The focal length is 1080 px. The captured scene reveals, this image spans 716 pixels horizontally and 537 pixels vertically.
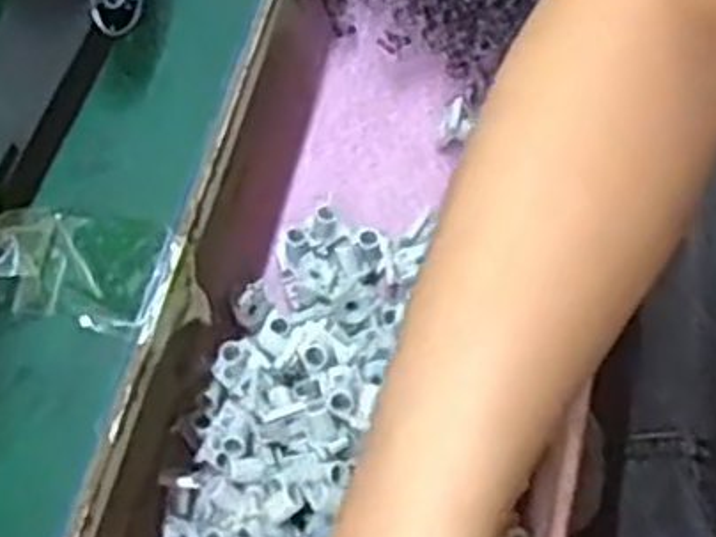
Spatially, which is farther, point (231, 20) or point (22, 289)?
point (231, 20)

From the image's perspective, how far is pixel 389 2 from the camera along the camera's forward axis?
0.552 m

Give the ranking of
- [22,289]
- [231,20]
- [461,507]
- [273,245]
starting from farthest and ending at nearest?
[273,245] > [231,20] > [22,289] > [461,507]

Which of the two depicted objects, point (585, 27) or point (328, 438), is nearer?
point (585, 27)

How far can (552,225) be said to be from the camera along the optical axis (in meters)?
0.335

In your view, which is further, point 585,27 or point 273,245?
point 273,245

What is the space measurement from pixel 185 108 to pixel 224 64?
0.089 feet

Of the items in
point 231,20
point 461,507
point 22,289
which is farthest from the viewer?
point 231,20

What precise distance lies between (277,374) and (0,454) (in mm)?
122

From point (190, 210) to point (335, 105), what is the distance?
15.1cm

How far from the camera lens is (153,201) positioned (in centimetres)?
41.5

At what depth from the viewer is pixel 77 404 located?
382mm

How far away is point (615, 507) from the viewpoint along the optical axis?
526 mm

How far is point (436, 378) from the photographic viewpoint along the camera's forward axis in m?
0.337

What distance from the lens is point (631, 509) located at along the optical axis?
52.2cm

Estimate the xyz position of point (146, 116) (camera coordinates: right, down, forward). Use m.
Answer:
(-0.087, -0.062, 0.434)

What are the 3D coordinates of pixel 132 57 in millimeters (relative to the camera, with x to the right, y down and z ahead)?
(-94, -88, 440)

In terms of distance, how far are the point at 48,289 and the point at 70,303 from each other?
0.42 inches

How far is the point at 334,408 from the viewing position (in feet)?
1.407

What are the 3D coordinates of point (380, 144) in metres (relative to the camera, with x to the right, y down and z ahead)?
(0.010, -0.061, 0.531)

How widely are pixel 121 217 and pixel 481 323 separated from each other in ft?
0.502

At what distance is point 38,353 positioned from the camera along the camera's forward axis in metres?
0.390

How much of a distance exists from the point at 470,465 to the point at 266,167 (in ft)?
0.780
